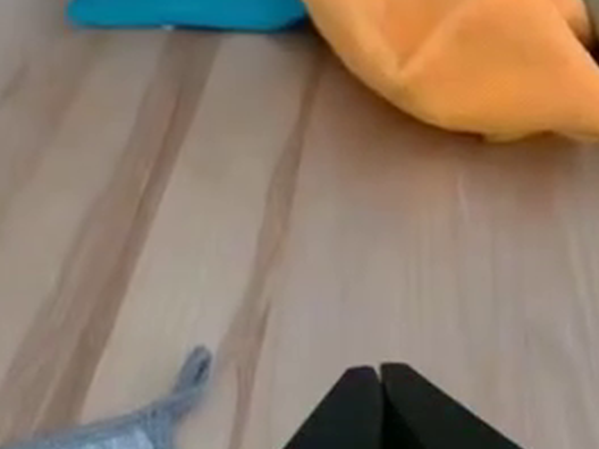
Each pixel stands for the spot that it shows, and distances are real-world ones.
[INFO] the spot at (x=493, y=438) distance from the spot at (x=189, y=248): 19.2 cm
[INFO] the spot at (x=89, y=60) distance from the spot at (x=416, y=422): 27.1 cm
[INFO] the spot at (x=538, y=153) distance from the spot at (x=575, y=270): 7.0 cm
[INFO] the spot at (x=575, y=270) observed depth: 29.6 cm
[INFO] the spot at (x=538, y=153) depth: 34.3 cm
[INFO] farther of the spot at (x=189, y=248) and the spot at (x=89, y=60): the spot at (x=89, y=60)
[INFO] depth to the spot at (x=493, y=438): 7.8 cm
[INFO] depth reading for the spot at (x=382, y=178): 30.7 cm
